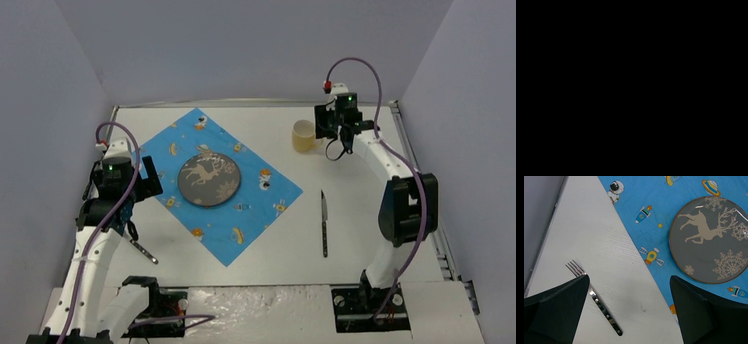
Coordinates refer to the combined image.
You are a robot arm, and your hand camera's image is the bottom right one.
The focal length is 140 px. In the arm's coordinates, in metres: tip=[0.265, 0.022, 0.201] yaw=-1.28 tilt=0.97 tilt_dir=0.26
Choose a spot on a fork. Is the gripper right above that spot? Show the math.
Fork: at (602, 308)
Spot straight below the gripper: (628, 275)
Offset right in the picture: about -0.061 m
Offset up in the picture: about -0.078 m
Picture right, in the arm's axes = (cos(yaw), sin(yaw)) = (cos(-1.28), sin(-1.28)) = (0.287, -0.958)
Picture up, in the arm's axes = (-sin(yaw), cos(yaw)) = (0.958, 0.287)
Move = offset right * picture right + offset up * picture up = -0.061 * (0.287, -0.958) + (-0.078) * (0.958, 0.287) = (-0.092, 0.036) m
Goal = tip + move = (0.265, 0.022) + (-0.092, 0.036) = (0.173, 0.058) m
Length of the move = sqrt((-0.092)^2 + 0.036^2) = 0.099 m
Lined up (within 0.02 m)? 0.099 >= 0.02, so no
